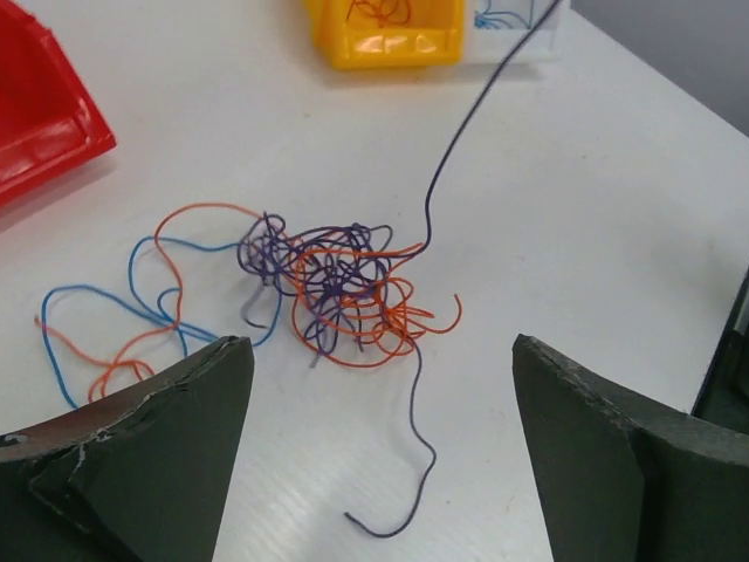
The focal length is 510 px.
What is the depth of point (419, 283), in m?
0.360
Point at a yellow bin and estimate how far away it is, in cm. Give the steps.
Pixel: (373, 34)
Opposite edges: (311, 34), (462, 34)
Span in pixels = 462 - 311 = 151 px
Physical span ≈ 13.0 cm
Distance from the camera = focal length · physical span / span in pixels = 510 · 13.0 / 151 = 43.9 cm
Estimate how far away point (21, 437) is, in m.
0.076
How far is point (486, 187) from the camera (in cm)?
42.4
